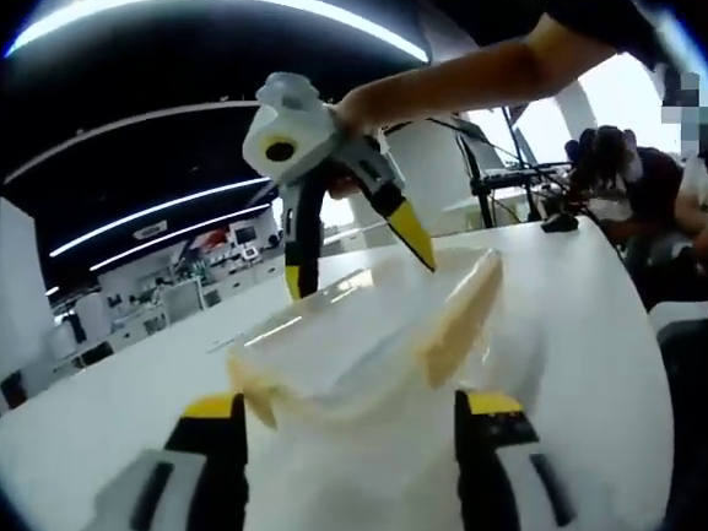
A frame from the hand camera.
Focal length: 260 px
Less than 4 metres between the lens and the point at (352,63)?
Yep

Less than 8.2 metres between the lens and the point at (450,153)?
Yep

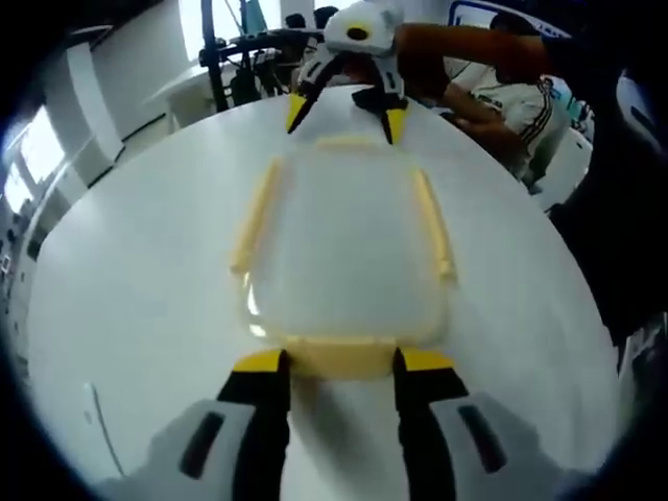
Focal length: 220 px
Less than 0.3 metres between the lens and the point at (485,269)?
Yep

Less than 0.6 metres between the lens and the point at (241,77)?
Nope

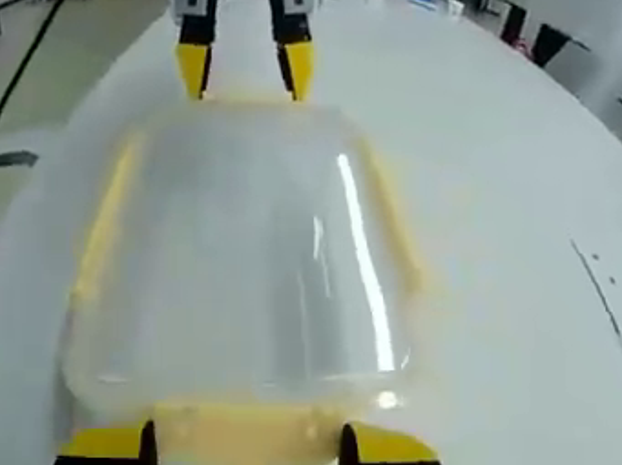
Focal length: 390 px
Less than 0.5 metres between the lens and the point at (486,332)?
Yep

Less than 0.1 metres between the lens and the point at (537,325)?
Nope

